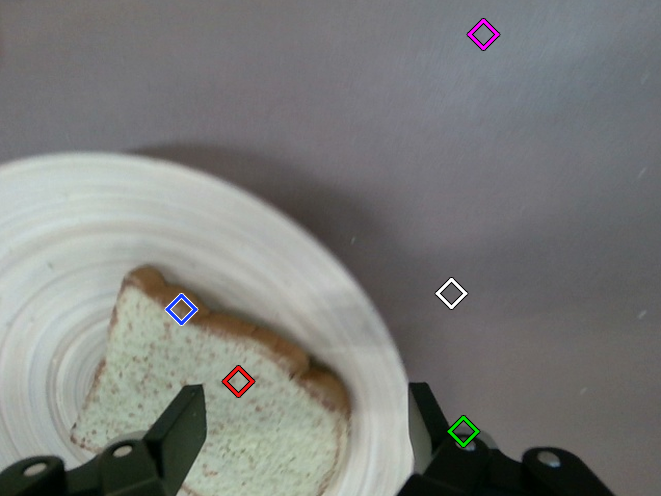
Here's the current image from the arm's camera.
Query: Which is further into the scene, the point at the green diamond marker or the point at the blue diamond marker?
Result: The point at the green diamond marker.
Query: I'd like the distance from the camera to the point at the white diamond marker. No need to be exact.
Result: 22 cm.
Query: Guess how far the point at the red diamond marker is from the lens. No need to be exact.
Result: 20 cm.
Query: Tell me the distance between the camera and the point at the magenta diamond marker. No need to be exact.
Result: 19 cm.
